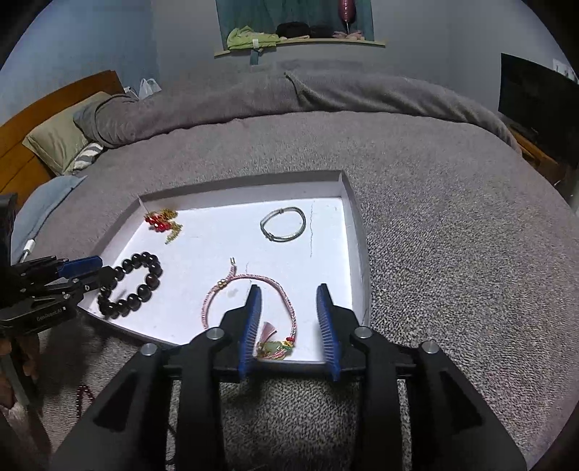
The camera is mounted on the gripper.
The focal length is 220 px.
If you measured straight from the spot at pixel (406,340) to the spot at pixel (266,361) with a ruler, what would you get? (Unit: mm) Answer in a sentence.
The spot at pixel (266,361) lies at a distance from the spot at pixel (406,340) of about 95 mm.
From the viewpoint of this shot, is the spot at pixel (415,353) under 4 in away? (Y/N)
Y
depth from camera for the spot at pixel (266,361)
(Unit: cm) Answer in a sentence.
The camera sees the spot at pixel (266,361) at a depth of 10.1 cm.
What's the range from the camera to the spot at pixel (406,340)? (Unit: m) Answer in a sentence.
The estimated depth of the spot at pixel (406,340) from the camera is 0.125 m.
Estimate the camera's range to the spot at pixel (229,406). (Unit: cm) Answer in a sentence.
Seen from the camera, the spot at pixel (229,406) lies at a depth of 10.8 cm.
